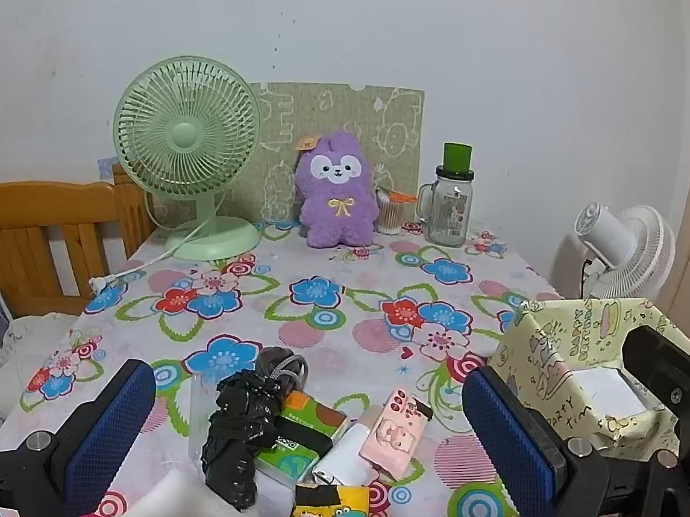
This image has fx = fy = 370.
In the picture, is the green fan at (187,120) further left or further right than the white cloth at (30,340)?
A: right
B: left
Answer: A
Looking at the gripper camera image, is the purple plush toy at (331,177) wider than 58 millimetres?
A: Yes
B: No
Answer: A
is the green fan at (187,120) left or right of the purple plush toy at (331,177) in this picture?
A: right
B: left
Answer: B
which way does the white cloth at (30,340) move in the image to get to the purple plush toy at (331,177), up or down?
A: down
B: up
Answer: B
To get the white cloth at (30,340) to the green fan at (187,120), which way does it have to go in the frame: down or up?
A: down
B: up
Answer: B
